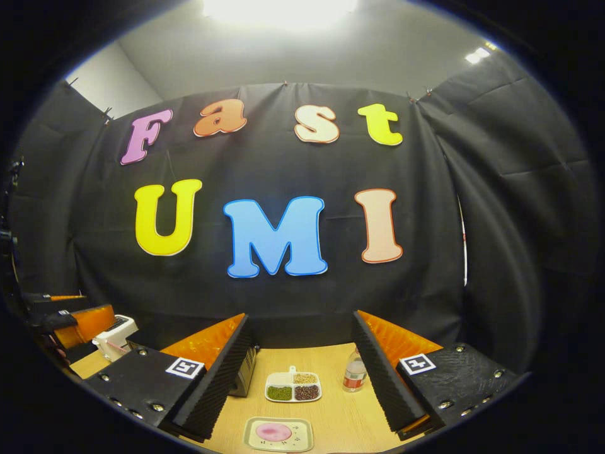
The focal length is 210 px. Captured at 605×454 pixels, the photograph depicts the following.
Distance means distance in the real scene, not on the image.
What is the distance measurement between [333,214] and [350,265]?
23.1 cm

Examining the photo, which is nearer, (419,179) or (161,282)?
(161,282)

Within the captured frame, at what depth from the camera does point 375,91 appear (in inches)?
38.60

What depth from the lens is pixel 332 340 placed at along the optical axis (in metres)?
0.694

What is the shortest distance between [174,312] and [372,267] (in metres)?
0.818

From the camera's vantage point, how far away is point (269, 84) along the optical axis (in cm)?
85.3

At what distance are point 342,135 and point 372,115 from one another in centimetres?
30.3

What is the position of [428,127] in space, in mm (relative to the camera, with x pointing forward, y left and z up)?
(938, -792, 717)

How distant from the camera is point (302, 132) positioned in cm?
82.2

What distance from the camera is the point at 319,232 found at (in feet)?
2.460

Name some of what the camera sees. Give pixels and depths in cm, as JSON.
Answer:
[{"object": "small bottle", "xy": [354, 374], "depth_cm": 36.4}]

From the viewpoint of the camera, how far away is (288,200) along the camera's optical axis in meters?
0.752

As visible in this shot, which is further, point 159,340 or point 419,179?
point 419,179

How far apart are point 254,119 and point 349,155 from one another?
47.1cm

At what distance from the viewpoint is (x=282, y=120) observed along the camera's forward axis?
2.673 feet

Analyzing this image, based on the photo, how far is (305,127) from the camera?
2.725 ft

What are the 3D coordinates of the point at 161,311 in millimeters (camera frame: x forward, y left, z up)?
(602, 569, -386)
